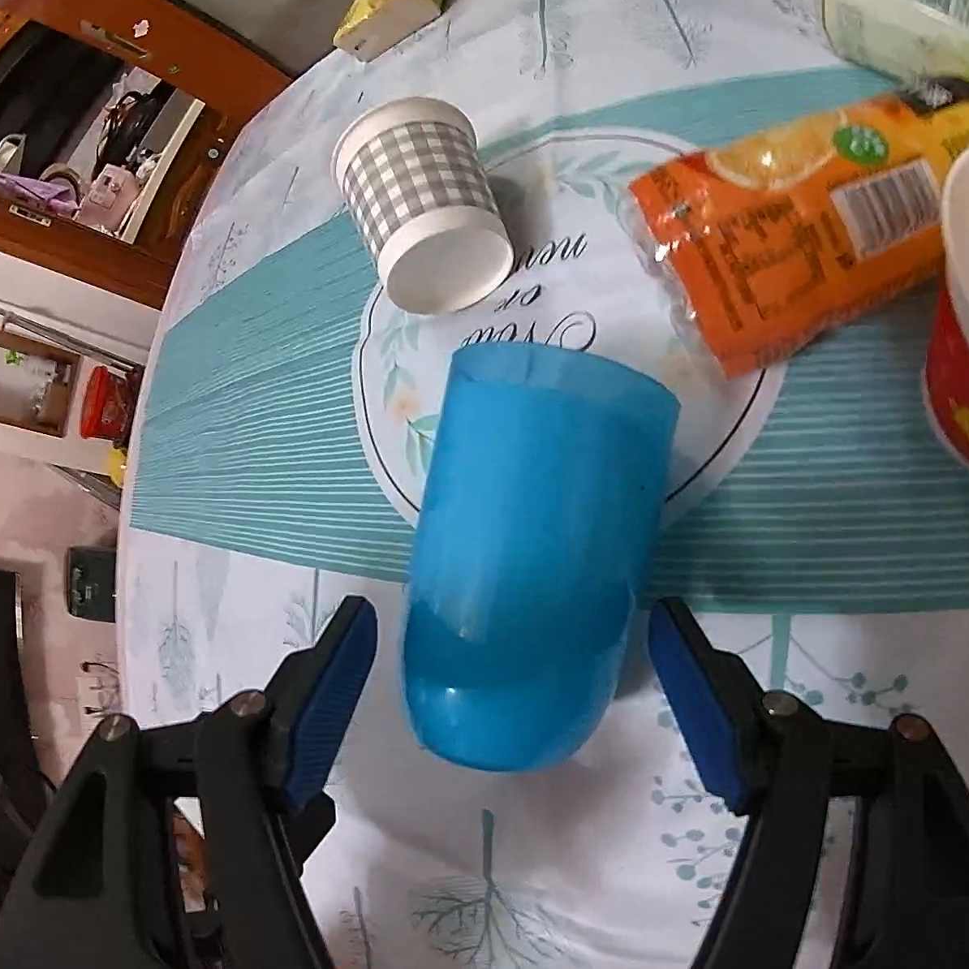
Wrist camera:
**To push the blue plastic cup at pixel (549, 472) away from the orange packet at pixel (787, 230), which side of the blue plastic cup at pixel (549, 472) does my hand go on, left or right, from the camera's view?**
Right

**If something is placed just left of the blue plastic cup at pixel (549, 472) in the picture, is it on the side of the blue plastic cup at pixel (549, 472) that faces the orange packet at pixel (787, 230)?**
No

